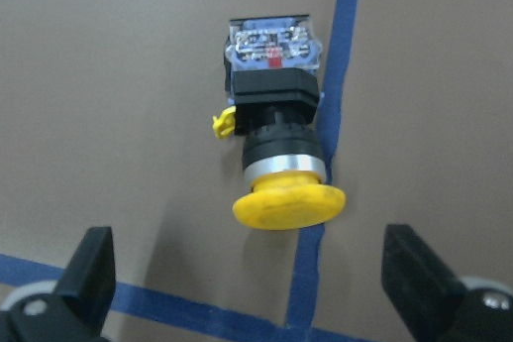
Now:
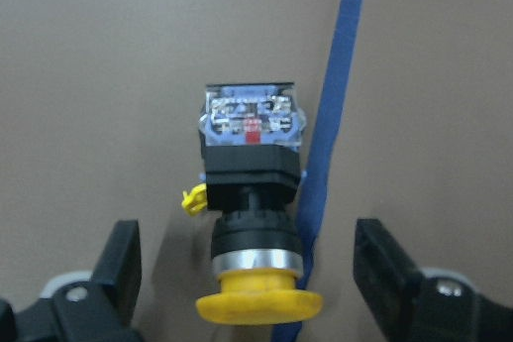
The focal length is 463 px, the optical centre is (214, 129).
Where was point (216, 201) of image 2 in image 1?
[244, 121]
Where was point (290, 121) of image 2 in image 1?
[308, 47]
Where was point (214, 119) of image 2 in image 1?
[239, 49]
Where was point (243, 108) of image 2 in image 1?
[264, 38]
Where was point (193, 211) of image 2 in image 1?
[222, 135]
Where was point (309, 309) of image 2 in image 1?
[335, 203]
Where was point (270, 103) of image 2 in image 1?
[289, 33]
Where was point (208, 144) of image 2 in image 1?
[235, 70]
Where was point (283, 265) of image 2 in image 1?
[309, 168]
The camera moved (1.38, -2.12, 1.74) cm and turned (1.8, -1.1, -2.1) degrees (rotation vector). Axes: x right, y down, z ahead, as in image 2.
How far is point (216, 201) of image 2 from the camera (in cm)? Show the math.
Match in image 1: (244, 121)
Lens distortion: small
Without the rotation = (244, 121) rotated by (-1.8, 1.1, 2.1) degrees = (253, 137)
Shift in y = 137 - 201 = -64 px
Pixels from centre = 137 - 129 = 8 px
Depth = (focal length * move down - pixels from centre * move ahead) / shift = (463 * (-2.12) - 8 * 1.74) / (-64) = (-981.56 - 13.92) / (-64) = -995.48 / (-64) = 15.6 cm
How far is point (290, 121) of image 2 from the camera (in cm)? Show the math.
Match in image 1: (308, 47)
Lens distortion: small
Without the rotation = (308, 47) rotated by (-1.8, 1.1, 2.1) degrees = (319, 65)
Shift in y = 65 - 121 = -56 px
Pixels from centre = 65 - 129 = -64 px
Depth = (focal length * move down - pixels from centre * move ahead) / shift = (463 * (-2.12) - (-64) * 1.74) / (-56) = (-981.56 - (-111.36)) / (-56) = -870.2 / (-56) = 15.5 cm
